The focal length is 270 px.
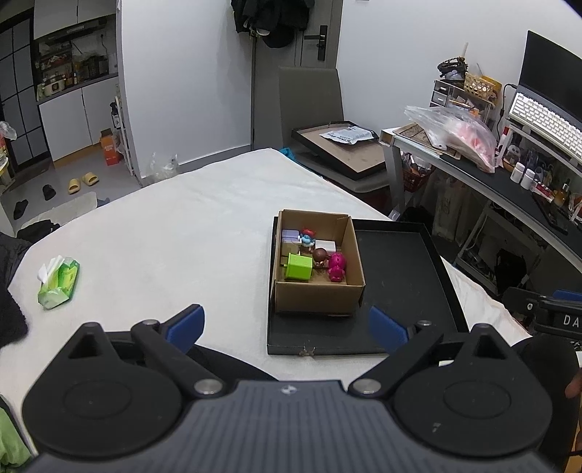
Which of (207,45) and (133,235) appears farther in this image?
(207,45)

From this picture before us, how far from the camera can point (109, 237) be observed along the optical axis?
1.951 ft

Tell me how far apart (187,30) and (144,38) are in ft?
0.84

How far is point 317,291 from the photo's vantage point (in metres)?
0.42

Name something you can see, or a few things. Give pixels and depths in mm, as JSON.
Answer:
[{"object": "black tray", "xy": [400, 277], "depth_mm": 552}, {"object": "green tissue pack", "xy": [58, 281], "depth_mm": 458}, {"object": "green cube", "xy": [298, 266], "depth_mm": 497}, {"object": "small cardboard box", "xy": [318, 297], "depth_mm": 428}, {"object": "grey chair", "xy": [313, 105], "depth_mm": 1075}]

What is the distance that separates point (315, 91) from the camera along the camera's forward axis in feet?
3.47

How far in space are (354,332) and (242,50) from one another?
1766 millimetres

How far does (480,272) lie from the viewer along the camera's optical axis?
2.638 feet

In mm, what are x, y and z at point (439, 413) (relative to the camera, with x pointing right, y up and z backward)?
(34, -38, -45)

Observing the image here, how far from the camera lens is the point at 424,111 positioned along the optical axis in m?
0.55

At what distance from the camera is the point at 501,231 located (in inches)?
32.12

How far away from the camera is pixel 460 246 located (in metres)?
0.84

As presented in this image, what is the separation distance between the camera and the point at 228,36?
1.31m

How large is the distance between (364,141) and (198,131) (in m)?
1.08

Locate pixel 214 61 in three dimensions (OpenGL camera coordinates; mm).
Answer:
(-460, 1132, -1373)

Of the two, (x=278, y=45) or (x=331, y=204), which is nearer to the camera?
(x=331, y=204)

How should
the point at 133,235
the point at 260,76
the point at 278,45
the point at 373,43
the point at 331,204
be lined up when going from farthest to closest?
the point at 260,76 > the point at 278,45 > the point at 373,43 > the point at 331,204 > the point at 133,235

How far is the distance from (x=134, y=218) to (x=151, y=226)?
7.6cm
